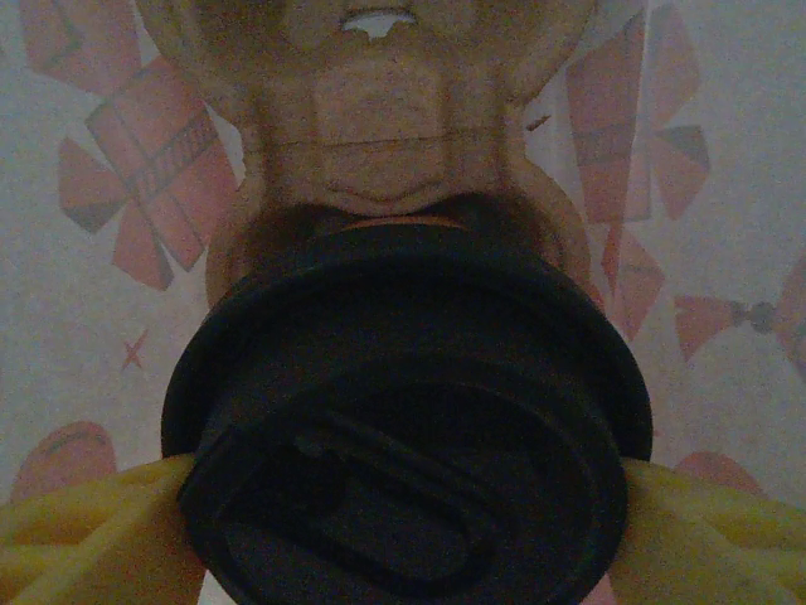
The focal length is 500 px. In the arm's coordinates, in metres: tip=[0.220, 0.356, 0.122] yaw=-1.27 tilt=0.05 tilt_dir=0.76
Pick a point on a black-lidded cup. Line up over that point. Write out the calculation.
Black-lidded cup: at (403, 416)
Where the gripper would land: (407, 479)
Gap right in the picture ≈ -0.001 m
Gap up in the picture ≈ 0.027 m
Picture right, in the arm's axes = (cos(yaw), sin(yaw)) = (cos(-1.27), sin(-1.27)) = (0.296, -0.955)
Picture up, in the arm's axes = (-sin(yaw), cos(yaw)) = (0.955, 0.296)
Move = gap right × picture right + gap up × picture up = -0.001 × (0.296, -0.955) + 0.027 × (0.955, 0.296) = (0.025, 0.009) m
Target = tip + move = (0.220, 0.356) + (0.025, 0.009) = (0.245, 0.365) m
Distance to move = √(0.025² + 0.009²) = 0.027 m
Already lined up (within 0.02 m)? 0.027 ≥ 0.02, so no
